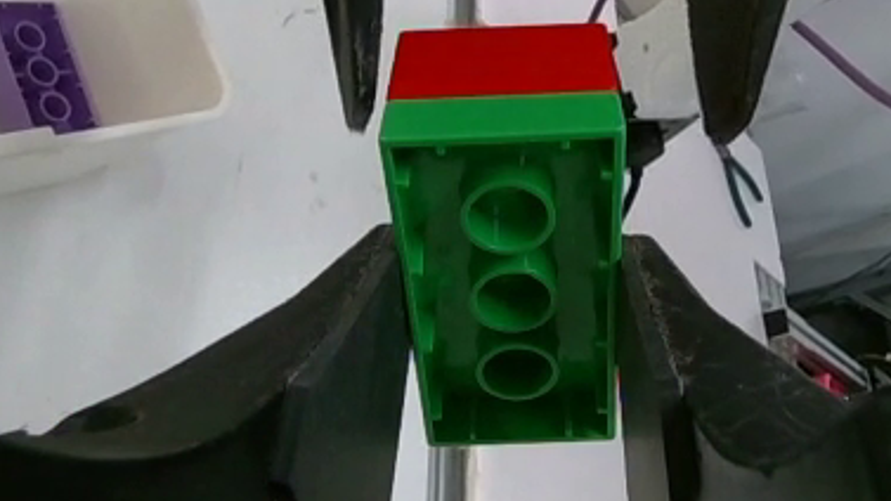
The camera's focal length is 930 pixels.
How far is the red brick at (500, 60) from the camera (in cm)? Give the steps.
True size ≈ 3.2 cm
Opposite edges: (394, 65), (614, 56)
Size in pixels = √((614 - 394)² + (65 - 56)²) = 220 px
Depth = focal length · true size / size in pixels = 930 · 3.2 / 220 = 13.5 cm
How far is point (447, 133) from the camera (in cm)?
12.0
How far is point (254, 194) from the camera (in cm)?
49.6
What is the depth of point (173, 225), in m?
0.445
